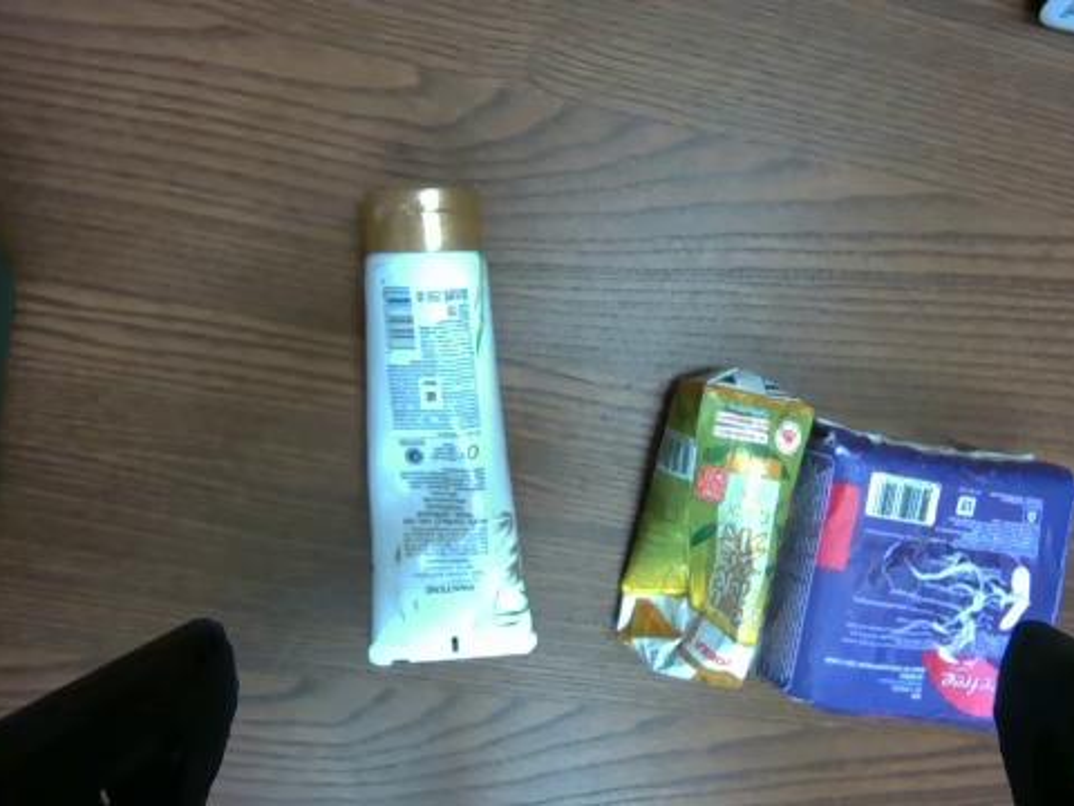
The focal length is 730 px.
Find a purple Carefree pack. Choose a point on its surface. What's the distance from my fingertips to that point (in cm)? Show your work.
Where the fingertips would meet: pixel (593, 663), depth: about 9.5 cm
Purple Carefree pack: pixel (929, 527), depth: about 31.6 cm
Forward = object depth - fingertip depth = 31.6 - 9.5 = 22.1 cm
Right of the fingertips: about 14.4 cm
Down from the fingertips: about 1.9 cm
Distance = sqrt(forward^2 + right^2 + down^2) = sqrt(22.1^2 + 14.4^2 + 1.9^2) = 26.4 cm
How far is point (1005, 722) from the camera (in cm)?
8.6
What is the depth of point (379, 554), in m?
0.322
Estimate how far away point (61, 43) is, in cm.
30.2
